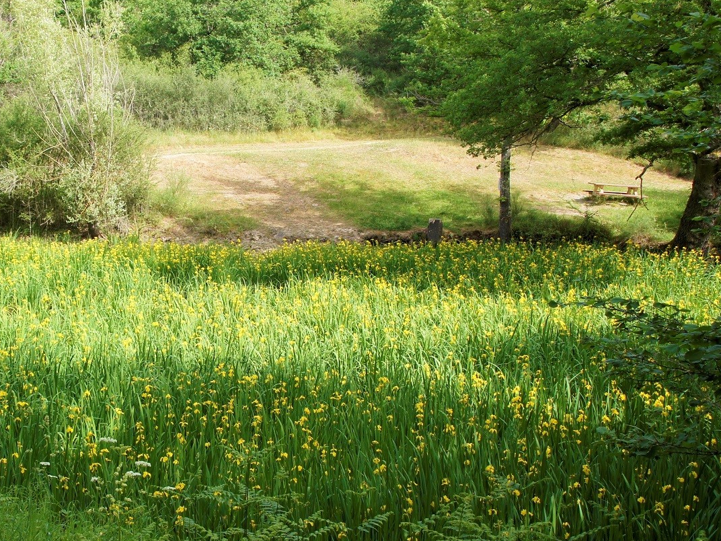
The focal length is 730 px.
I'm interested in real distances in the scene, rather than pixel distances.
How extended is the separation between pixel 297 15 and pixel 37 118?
28.7 m

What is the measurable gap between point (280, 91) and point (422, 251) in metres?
24.1

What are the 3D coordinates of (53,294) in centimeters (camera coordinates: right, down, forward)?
(-399, 31, 936)

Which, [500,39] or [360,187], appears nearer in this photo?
[500,39]

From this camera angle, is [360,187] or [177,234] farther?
[360,187]

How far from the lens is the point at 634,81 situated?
12770mm

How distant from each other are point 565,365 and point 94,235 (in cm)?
1624

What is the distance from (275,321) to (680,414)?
154 inches

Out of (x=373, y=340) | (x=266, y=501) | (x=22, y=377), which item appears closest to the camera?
(x=266, y=501)

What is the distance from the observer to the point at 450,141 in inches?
1248

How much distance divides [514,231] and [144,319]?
13774 millimetres

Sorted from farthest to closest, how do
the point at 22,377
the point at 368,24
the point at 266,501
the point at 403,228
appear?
the point at 368,24, the point at 403,228, the point at 22,377, the point at 266,501

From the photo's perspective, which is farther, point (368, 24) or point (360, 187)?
point (368, 24)

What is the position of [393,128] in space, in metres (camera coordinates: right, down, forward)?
(1.60, -7.04, 36.59)

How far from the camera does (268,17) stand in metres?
41.1

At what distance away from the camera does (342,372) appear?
20.0ft

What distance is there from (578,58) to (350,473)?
35.9 feet

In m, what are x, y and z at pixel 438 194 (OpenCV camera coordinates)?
(2.48, -2.42, 23.46)

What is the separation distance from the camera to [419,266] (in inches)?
451

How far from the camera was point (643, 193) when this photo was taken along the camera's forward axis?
23.9 metres

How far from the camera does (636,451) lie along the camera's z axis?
123 inches

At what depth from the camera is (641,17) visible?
322 cm

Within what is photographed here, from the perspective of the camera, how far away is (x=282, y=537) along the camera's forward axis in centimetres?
374
